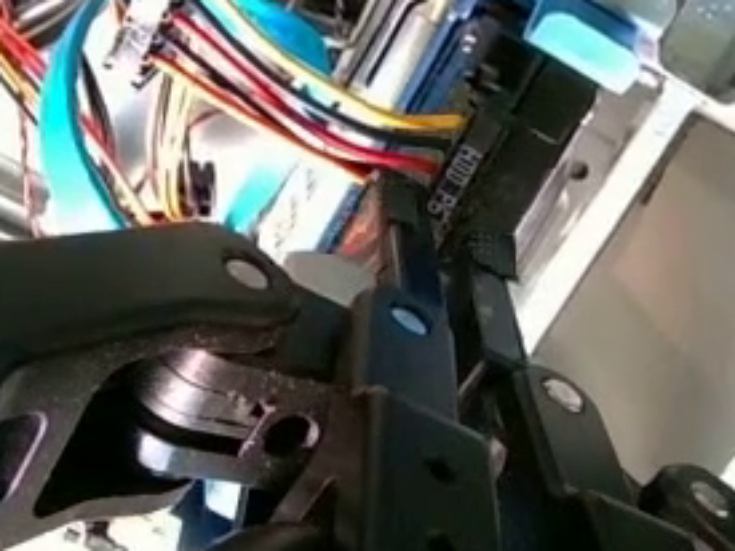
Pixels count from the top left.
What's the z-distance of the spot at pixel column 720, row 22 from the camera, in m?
0.164 m
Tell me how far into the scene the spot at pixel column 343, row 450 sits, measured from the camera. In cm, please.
9.4 cm
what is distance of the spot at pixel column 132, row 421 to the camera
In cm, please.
10.9 cm
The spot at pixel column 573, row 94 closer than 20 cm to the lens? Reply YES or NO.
YES
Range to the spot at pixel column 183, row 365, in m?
0.105 m
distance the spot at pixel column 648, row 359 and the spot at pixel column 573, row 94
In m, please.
0.119 m
